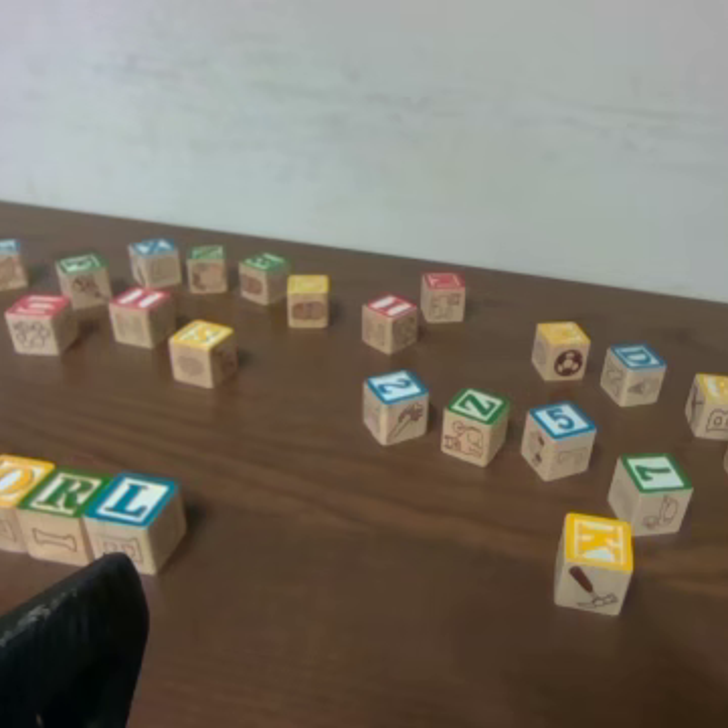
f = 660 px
Please estimate how far the yellow block located at (597, 536) lies ahead of the gripper tips along its pointing axis.
Answer: 16.7 cm along the approach axis.
How much left-right adjustment before the fingers are lined up with the yellow block located at (597, 536)?
Answer: It comes to 6.2 cm to the right.
